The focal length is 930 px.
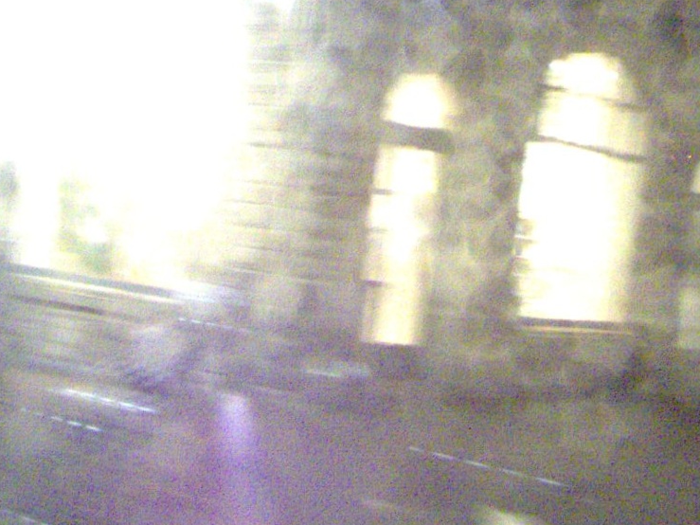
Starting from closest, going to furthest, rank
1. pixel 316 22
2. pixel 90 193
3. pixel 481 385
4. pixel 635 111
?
pixel 316 22, pixel 90 193, pixel 481 385, pixel 635 111

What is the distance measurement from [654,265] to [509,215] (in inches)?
115

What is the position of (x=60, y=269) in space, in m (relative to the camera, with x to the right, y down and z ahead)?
(-2.85, 0.08, 8.88)

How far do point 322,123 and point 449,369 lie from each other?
268 centimetres

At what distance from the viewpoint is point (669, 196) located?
37.4 ft

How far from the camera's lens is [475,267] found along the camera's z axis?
8.85 meters

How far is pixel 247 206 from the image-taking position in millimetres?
7206

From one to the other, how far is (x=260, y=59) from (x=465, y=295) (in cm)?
294

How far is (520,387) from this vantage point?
9.17 metres

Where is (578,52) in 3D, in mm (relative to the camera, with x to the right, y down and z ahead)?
(2151, -1976, 9639)

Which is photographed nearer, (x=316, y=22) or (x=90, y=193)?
(x=316, y=22)

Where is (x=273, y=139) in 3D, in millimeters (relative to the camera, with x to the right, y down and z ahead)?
(-598, -906, 7147)

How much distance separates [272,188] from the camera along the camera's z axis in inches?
283

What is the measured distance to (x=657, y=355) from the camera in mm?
11522

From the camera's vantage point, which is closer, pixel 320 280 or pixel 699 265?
pixel 320 280

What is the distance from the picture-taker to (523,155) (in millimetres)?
9024

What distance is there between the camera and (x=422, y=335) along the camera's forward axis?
8763 mm

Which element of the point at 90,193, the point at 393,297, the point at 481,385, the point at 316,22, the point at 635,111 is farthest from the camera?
the point at 635,111

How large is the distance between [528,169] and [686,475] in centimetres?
293

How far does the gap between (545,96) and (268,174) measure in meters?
3.16

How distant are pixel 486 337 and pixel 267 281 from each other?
2676mm

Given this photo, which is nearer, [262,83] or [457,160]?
[262,83]

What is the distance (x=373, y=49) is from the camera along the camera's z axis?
7163 mm
